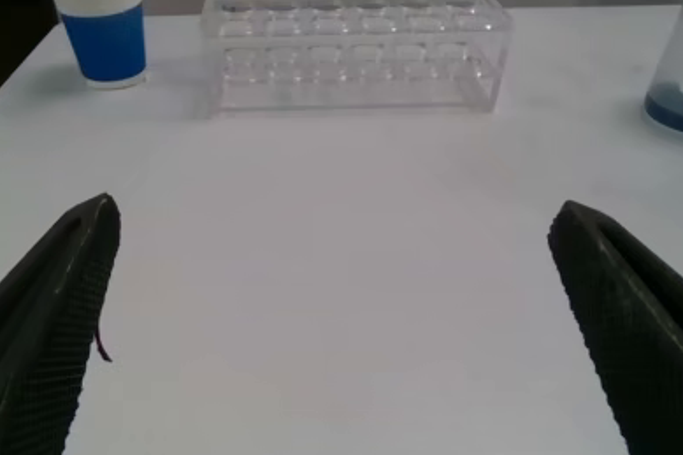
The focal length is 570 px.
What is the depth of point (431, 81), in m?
0.46
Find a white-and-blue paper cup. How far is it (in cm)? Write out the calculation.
Location: (99, 7)
Opposite edges: (66, 28), (143, 24)
Apparent size = √((143 − 66)² + (28 − 24)²) = 77 px
Physical size ≈ 6.5 cm
Depth = focal length × physical size ÷ apparent size = 570 × 6.5 ÷ 77 = 48.1 cm
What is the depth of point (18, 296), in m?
0.09
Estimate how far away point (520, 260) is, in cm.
32.9
